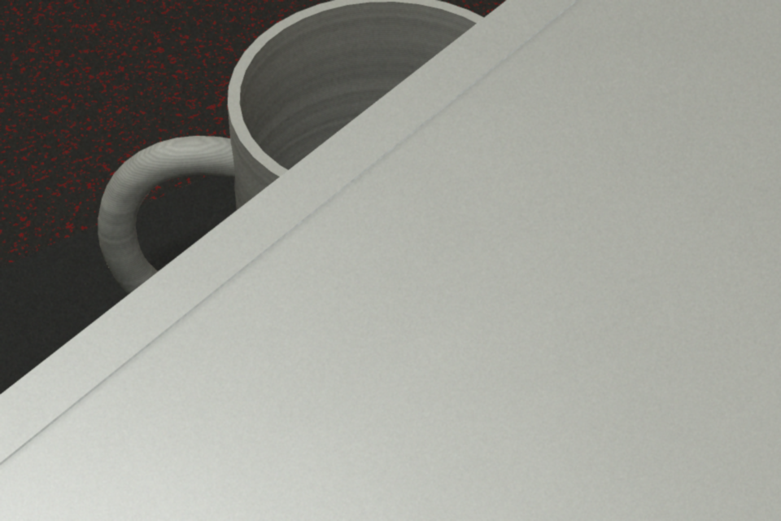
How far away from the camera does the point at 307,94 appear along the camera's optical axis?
521 mm

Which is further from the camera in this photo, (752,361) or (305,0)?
(305,0)

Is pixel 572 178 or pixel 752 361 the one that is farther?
pixel 572 178

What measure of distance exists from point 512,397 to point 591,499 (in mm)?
20

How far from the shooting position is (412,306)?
0.28 meters

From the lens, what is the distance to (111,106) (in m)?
1.54

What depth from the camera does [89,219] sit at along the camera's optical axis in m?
1.45

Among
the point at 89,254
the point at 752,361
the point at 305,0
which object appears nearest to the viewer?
the point at 752,361

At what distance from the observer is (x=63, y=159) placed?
149.7 centimetres

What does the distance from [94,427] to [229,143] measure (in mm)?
232

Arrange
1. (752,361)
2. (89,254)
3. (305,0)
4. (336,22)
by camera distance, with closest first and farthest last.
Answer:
(752,361) → (336,22) → (89,254) → (305,0)

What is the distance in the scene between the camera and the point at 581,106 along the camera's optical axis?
0.31 m

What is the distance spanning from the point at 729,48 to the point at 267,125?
215 millimetres

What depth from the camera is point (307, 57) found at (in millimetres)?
512

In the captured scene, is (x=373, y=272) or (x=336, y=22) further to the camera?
(x=336, y=22)

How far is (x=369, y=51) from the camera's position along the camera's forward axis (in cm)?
51.9

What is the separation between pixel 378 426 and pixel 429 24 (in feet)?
0.86

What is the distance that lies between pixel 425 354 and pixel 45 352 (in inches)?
11.67

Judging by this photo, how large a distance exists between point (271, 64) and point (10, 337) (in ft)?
0.39

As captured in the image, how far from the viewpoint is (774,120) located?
1.003 feet

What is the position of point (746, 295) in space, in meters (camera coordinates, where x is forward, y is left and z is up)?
(0.280, -0.052, -0.005)

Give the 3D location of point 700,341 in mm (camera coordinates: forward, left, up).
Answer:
(273, -44, -11)

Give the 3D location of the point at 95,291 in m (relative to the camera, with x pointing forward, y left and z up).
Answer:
(0.566, 0.087, -0.009)
